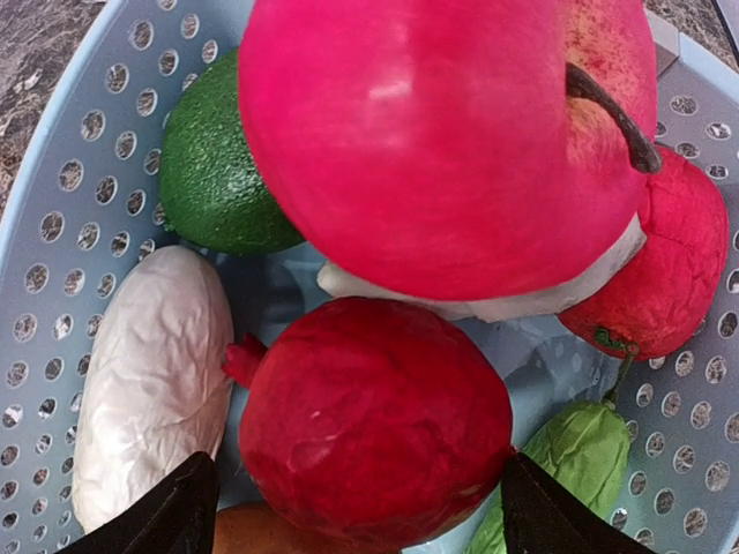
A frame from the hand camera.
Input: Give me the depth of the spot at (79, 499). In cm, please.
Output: The distance between the lens and the spot at (79, 499) is 9.7 centimeters.
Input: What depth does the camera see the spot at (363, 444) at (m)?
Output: Looking through the camera, the spot at (363, 444) is about 0.079 meters away.
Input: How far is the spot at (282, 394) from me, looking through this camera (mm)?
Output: The spot at (282, 394) sits 88 millimeters from the camera.
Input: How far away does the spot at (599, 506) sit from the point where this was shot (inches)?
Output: From where the picture was taken, the spot at (599, 506) is about 3.8 inches away.
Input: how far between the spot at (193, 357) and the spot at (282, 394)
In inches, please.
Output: Going straight from the spot at (193, 357) to the spot at (282, 394) covers 1.5 inches.
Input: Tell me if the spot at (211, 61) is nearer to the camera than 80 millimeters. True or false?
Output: False
